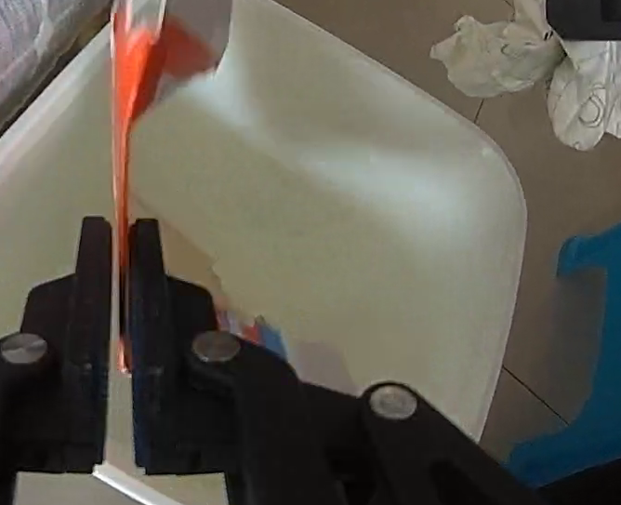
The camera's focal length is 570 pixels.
1. How far are the spot at (364, 421) and the spot at (49, 190) from each other? In inches, please. Answer in JSON.
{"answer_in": 7.7}
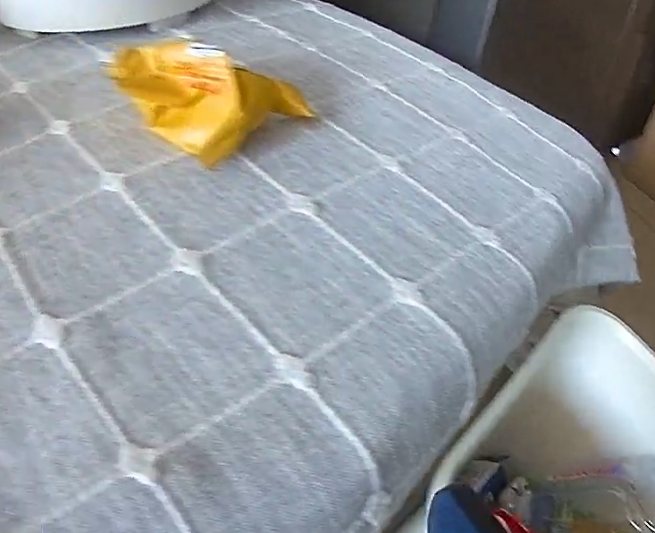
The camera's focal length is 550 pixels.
2. How far are the spot at (33, 181) and the spot at (442, 325) from each other? In inches, please. Answer in JSON.
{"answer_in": 8.9}
